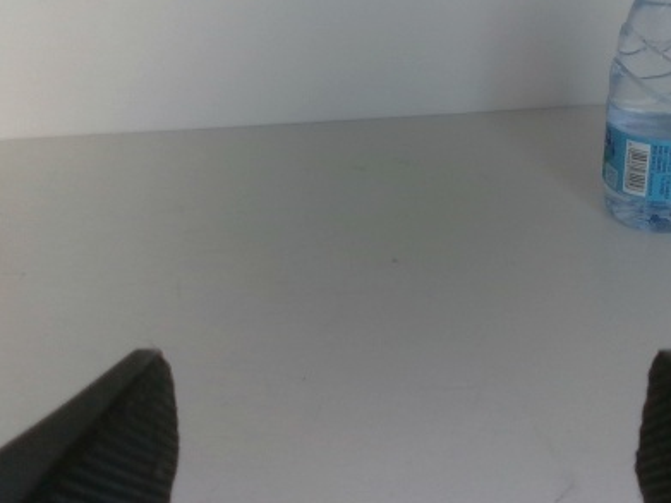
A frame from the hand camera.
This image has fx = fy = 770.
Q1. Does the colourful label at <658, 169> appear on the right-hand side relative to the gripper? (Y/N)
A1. Y

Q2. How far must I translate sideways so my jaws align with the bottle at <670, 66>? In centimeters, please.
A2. Right: 14.8 cm

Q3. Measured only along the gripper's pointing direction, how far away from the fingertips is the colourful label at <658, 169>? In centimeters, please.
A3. Around 30.2 cm

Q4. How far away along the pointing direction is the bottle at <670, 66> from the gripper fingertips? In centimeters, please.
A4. Around 30.4 cm

